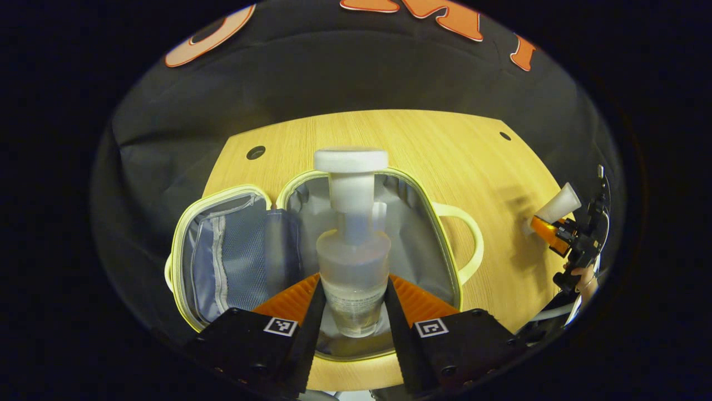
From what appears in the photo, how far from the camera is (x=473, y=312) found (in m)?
0.063

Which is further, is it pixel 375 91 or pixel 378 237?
pixel 375 91

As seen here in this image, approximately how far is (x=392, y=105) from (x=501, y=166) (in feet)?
1.321

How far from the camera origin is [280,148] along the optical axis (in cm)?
44.6

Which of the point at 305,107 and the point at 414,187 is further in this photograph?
the point at 305,107

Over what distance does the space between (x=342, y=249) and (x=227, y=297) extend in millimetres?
274

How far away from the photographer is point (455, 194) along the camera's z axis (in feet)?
1.106

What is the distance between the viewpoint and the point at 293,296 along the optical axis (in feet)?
0.338

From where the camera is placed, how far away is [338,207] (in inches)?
3.62

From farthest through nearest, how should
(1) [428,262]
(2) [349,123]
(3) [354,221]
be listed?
1. (2) [349,123]
2. (1) [428,262]
3. (3) [354,221]

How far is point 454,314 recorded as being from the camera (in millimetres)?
65

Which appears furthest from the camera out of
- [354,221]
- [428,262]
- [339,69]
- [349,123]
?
[349,123]

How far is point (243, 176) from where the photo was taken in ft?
1.334

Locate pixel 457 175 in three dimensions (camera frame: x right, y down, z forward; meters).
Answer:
(0.242, -0.075, 0.366)

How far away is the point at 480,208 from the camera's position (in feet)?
1.029

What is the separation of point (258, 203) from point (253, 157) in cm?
23.7

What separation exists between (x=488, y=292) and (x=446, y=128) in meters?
0.521

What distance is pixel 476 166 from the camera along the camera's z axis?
38.1 cm

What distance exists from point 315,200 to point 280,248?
123 mm

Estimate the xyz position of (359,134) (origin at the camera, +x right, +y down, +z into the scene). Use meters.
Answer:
(0.012, -0.217, 0.457)

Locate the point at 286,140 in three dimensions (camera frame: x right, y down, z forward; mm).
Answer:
(-201, -209, 462)

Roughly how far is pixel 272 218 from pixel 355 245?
193 mm

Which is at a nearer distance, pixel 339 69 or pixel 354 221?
pixel 354 221
